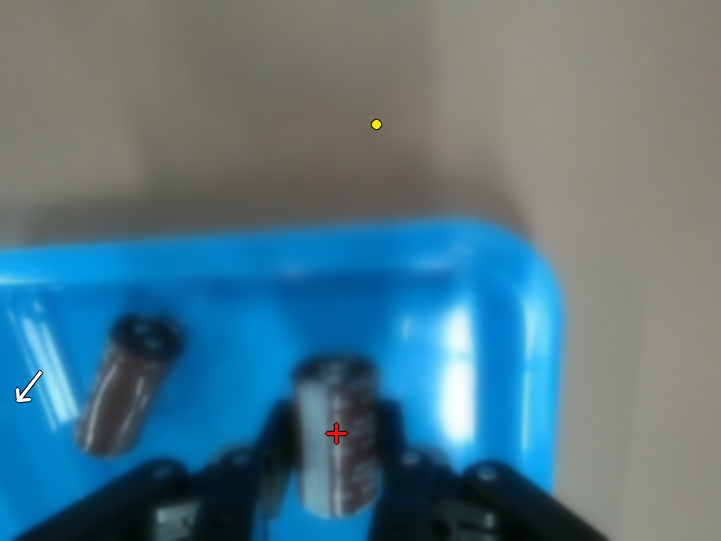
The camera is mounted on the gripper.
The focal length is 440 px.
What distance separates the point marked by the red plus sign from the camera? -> 13.0 centimetres
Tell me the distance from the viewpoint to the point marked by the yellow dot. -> 16.0 centimetres
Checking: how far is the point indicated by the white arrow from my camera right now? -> 21.0 centimetres
